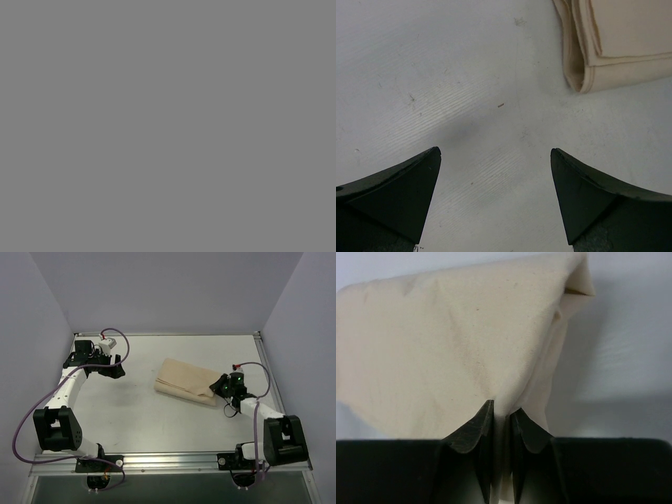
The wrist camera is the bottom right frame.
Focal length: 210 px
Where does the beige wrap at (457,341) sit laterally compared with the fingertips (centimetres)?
For the fingers to line up with the beige wrap at (457,341), the hand should shift 3.9 cm to the left.
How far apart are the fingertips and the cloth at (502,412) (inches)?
The straight-line distance between the gripper tips and the cloth at (502,412) is 1.4 in.
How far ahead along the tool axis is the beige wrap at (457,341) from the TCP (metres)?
The forward distance from the fingertips along the approach axis to the beige wrap at (457,341) is 0.066 m.
